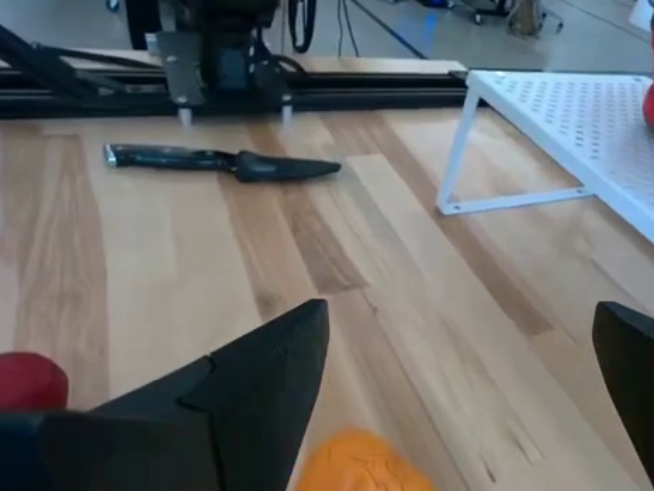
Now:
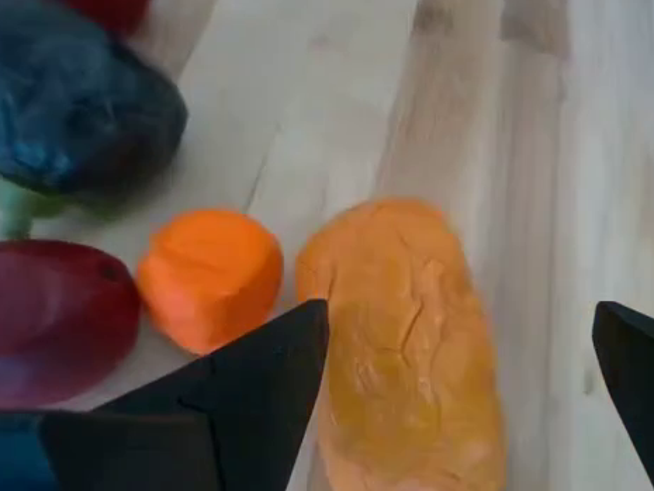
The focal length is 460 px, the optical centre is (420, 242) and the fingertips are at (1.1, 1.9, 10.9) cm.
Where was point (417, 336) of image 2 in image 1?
out of view
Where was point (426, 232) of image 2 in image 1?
[362, 445]
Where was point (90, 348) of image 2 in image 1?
out of view
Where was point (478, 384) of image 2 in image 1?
out of view
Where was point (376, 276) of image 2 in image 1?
[351, 487]
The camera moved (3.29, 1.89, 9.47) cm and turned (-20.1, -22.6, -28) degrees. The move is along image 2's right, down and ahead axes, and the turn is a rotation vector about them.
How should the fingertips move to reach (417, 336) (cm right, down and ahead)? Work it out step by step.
Match in image 1: out of view, so can't triangulate
Depth by eye ~ 11.3 cm
Right of the camera = (x - centre x) * depth / focal length = (417 - 420) * 11.3 / 460 = -0.1 cm
Down from the camera = (y - centre y) * depth / focal length = (336 - 242) * 11.3 / 460 = 2.3 cm
Offset = (right, down, depth) - fingertips = (-0.1, 2.3, 11.3) - (1.1, 1.9, 10.9) = (-1.2, 0.4, 0.4) cm
Would closing now pinch that exact spot? yes
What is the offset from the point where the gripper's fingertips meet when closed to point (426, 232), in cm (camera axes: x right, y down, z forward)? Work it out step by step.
Match in image 1: (362, 445)
Lens distortion: small
Corrected for the turn = (362, 445) rotated by (20.1, 22.6, 28) degrees = (493, 272)
Shift in x = 493 - 426 = 67 px
Pixels from centre = 493 - 420 = 73 px
Depth = (focal length * move right - pixels from centre * move ahead) / shift = (460 * 3.29 - 73 * 9.47) / 67 = (1513.4 - 691.31) / 67 = 822.09 / 67 = 12.3 cm
Right of the camera = (x - centre x) * depth / focal length = (426 - 420) * 12.3 / 460 = 0.2 cm
Down from the camera = (y - centre y) * depth / focal length = (232 - 242) * 12.3 / 460 = -0.3 cm
Offset = (right, down, depth) - fingertips = (0.2, -0.3, 12.3) - (1.1, 1.9, 10.9) = (-0.9, -2.2, 1.4) cm
Would closing now pinch that exact spot? no
